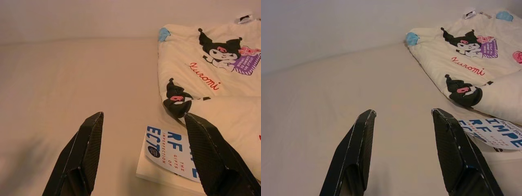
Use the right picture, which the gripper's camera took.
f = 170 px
| farther one between point (348, 105) and the book located at (491, 133) | Point (348, 105) |
| camera-to-point (406, 59) distance | 78 centimeters |
| point (419, 80) depth estimate | 67 centimeters |
| point (385, 30) depth (from camera) | 84 centimeters |
| estimated 3D distance, the book located at (491, 133) to point (348, 105) | 46 centimeters |
| nearer of point (469, 13) and point (482, 64) | Point (482, 64) |
| camera range to point (467, 57) | 72 centimeters |
